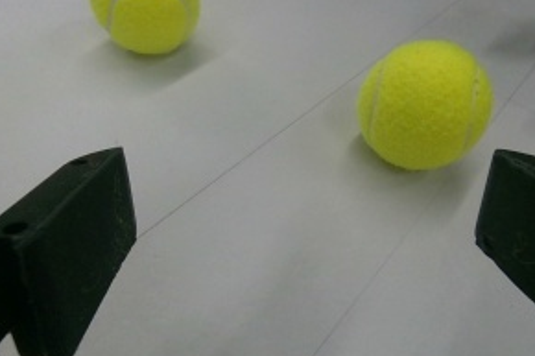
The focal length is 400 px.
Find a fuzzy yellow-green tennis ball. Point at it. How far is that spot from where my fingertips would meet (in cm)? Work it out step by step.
Where the fingertips would meet: pixel (297, 185), depth ≈ 10.8 cm
Fuzzy yellow-green tennis ball: pixel (146, 11), depth ≈ 22.8 cm
Ahead = object depth - fingertip depth = 22.8 - 10.8 = 12.0 cm
Right of the fingertips ≈ -8.1 cm
Down from the fingertips ≈ -10.5 cm
Total distance = √(ahead² + right² + down²) = √(12.0² + (-8.1)² + (-10.5)²) = 17.9 cm
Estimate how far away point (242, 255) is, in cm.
18.2
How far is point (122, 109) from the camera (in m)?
0.232
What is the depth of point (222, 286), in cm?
17.1
